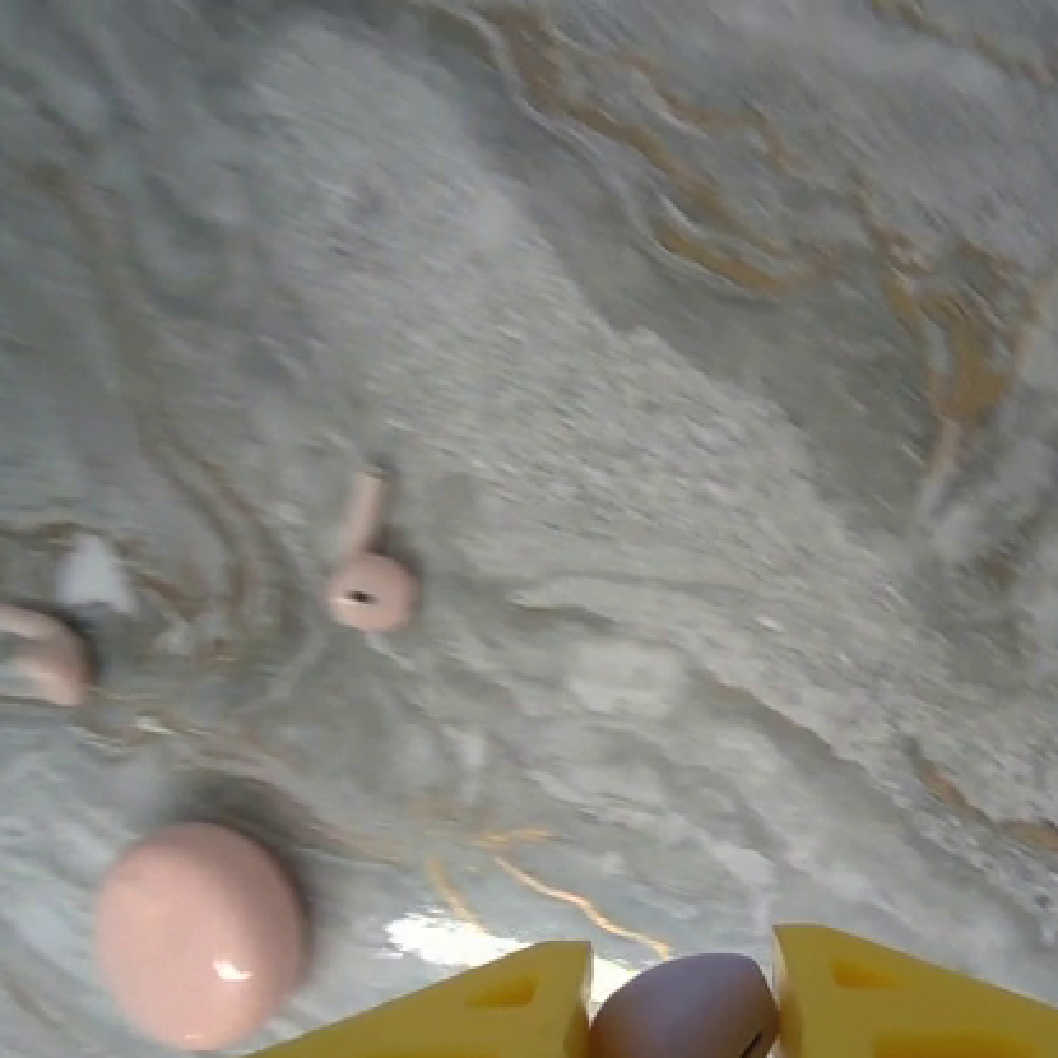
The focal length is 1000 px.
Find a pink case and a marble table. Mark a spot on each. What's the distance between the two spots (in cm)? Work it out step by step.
Pink case: at (205, 931), depth ≈ 20.7 cm
Marble table: at (1000, 376), depth ≈ 16.7 cm
Gap across the image ≈ 18.7 cm
Depth gap = 20.7 - 16.7 = 4.0 cm
Total distance = sqrt(gap across the image^2 + depth gap^2) = sqrt(18.7^2 + 4.0^2) = 19.1 cm
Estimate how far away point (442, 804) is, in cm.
20.9
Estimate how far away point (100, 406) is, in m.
0.227
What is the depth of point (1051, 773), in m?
0.170
